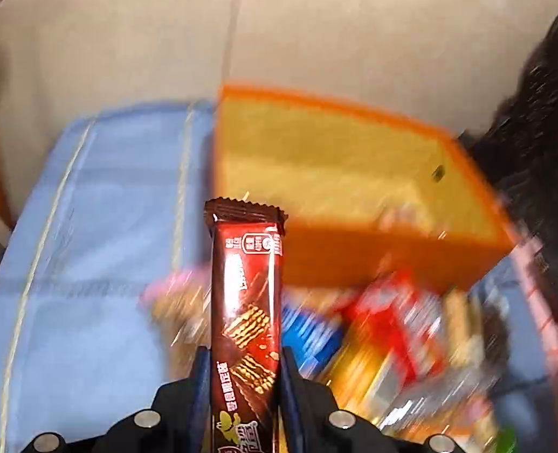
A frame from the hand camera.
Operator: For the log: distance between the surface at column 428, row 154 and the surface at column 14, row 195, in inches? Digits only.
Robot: 31.1
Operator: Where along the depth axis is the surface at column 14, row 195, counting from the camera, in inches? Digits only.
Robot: 21.0
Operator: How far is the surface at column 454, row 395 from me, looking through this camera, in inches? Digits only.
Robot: 9.2
